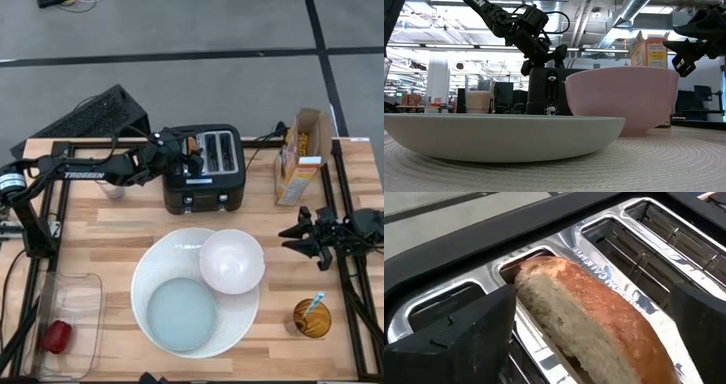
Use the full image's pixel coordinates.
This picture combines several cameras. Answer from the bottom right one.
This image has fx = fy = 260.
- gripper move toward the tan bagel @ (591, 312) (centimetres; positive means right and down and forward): 0, 0, -1
